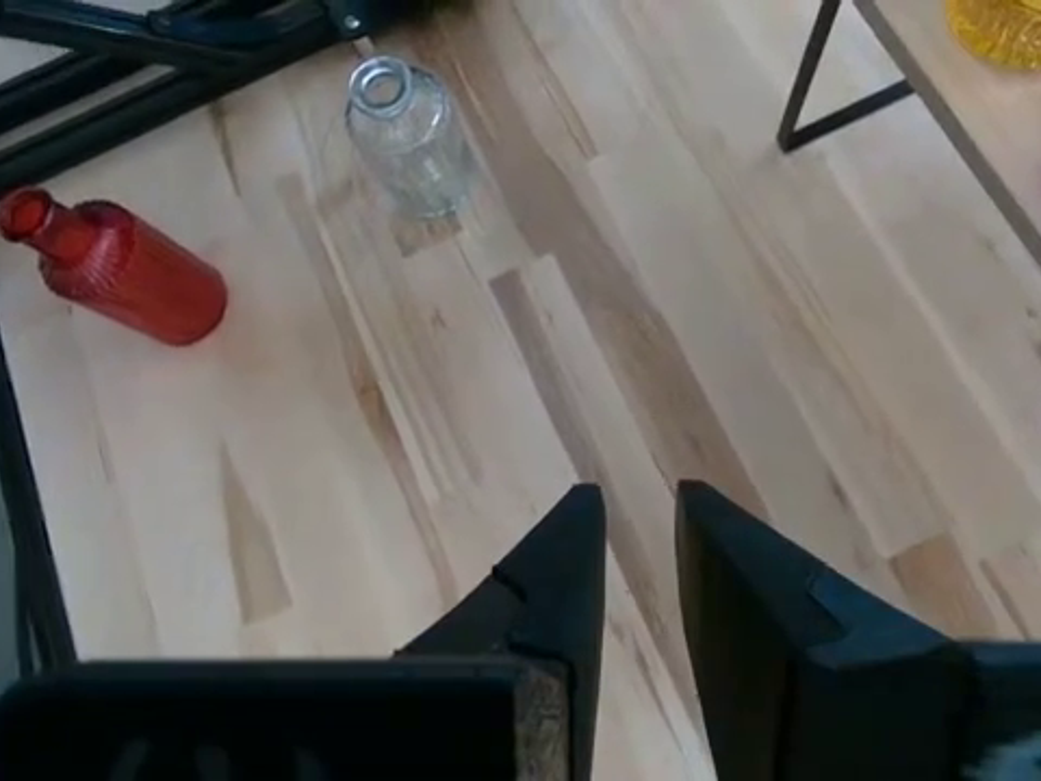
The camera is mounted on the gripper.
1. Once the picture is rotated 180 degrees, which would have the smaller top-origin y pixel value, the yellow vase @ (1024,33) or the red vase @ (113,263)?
the red vase
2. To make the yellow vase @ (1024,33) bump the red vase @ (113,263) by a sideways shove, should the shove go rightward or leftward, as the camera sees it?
leftward
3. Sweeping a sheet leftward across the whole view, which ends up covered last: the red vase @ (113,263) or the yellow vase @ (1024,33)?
the red vase
